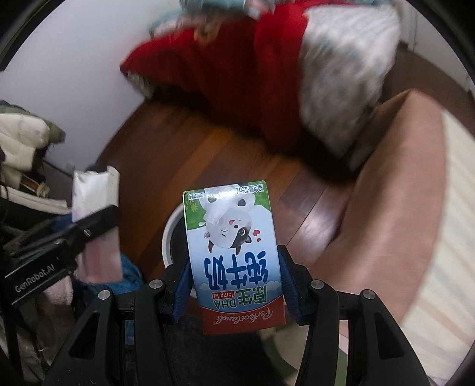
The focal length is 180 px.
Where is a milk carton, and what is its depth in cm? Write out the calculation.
Pixel: (234, 252)
Edge pixels: (190, 265), (277, 252)
Size in pixels = sqrt((277 - 190)^2 + (265 - 252)^2) = 88 px
True size: about 4.9 cm
Distance from the camera = focal length * true size / size in pixels = 180 * 4.9 / 88 = 10.0 cm
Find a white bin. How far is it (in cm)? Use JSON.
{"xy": [168, 233], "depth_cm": 43.6}
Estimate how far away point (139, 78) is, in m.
1.02
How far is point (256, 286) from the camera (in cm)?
9.4
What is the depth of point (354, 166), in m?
0.53
